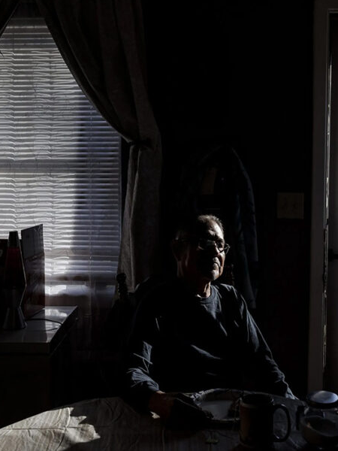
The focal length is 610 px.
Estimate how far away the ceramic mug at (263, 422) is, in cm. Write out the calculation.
Endpoints: (264, 394), (264, 450)
Actual size ≈ 12.9 cm
Size in the image = 450 − 394 = 56 px
Distance from the camera = focal length × actual size / size in the image = 610 × 12.9 / 56 = 140.5 cm
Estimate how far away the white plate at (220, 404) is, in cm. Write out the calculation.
Endpoints: (191, 397), (241, 397)
Actual size ≈ 13.0 cm
Size in the image = 241 − 191 = 50 px
Distance from the camera = focal length × actual size / size in the image = 610 × 13.0 / 50 = 158.6 cm
